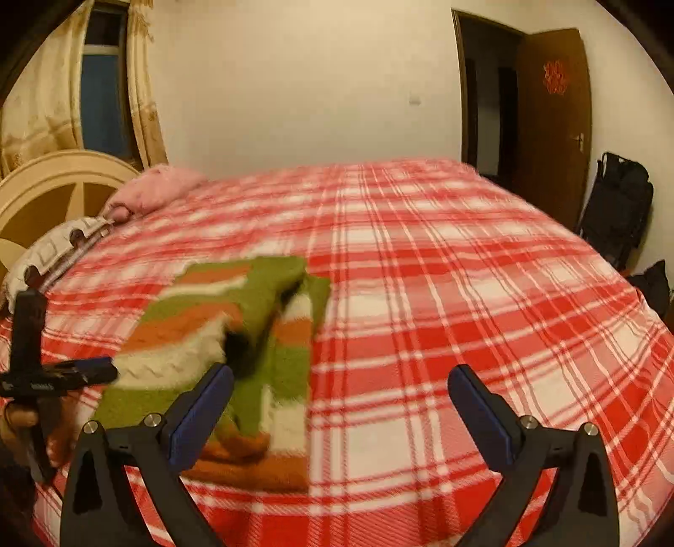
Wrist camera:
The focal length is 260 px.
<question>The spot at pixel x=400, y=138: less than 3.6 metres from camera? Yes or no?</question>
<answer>Yes.</answer>
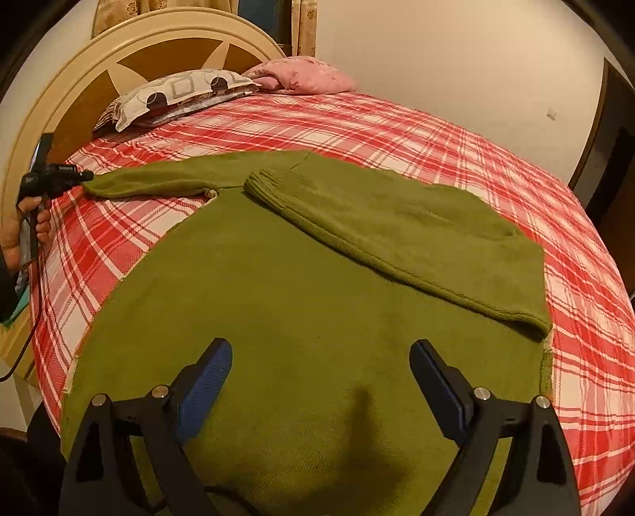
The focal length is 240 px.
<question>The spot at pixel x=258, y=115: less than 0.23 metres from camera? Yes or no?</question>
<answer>No.</answer>
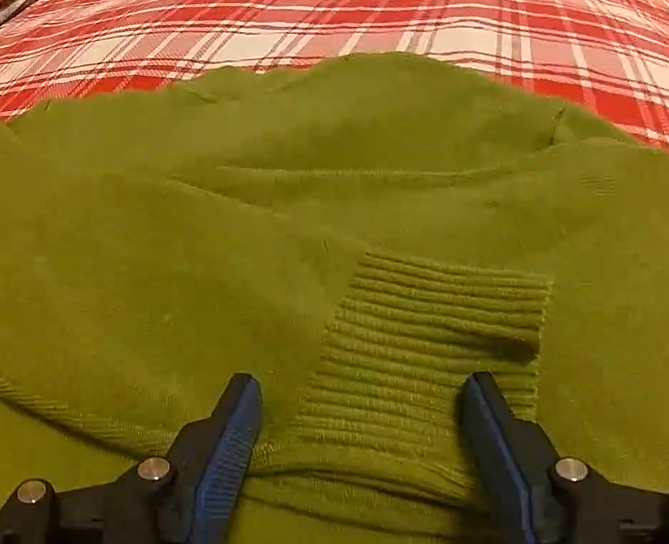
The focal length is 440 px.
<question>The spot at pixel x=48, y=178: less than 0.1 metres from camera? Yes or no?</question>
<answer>No.</answer>
